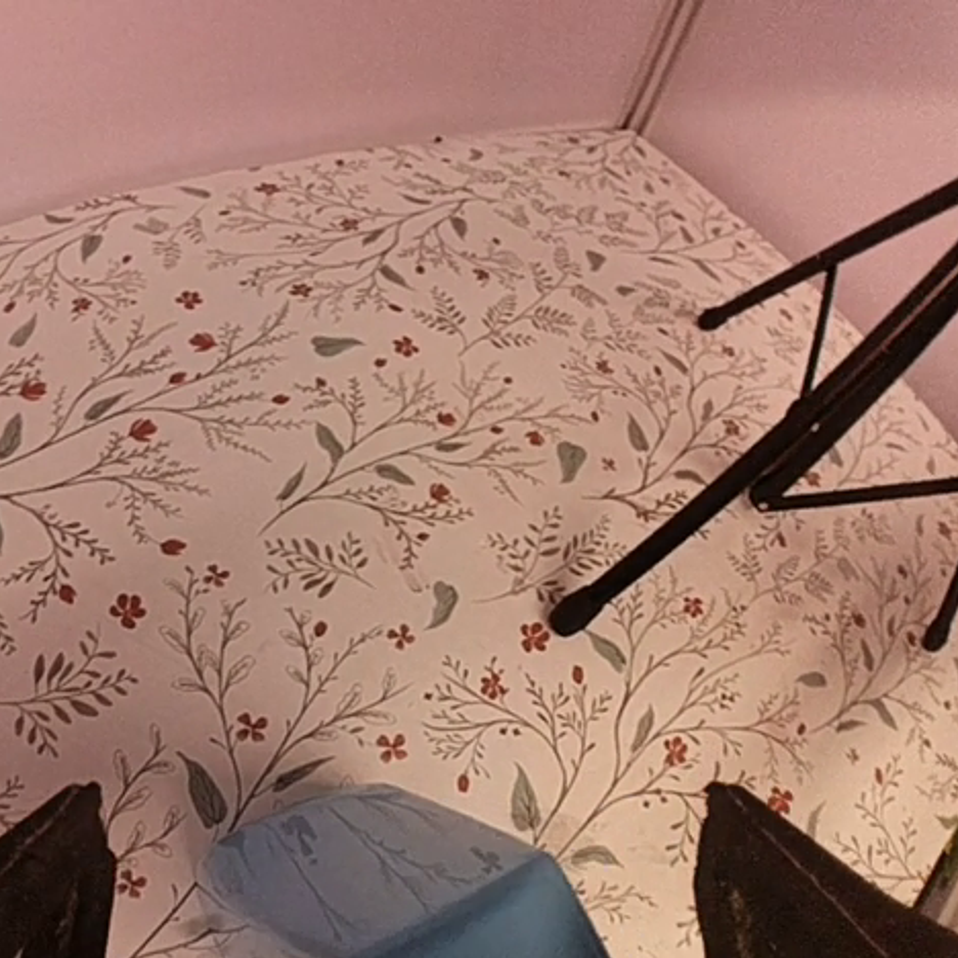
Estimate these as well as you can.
### depth from camera for the stand leg near (950, 189)
A rough figure will do.
252 mm.

### so is the stand leg near (950, 189) left of the tool tip or what
No.

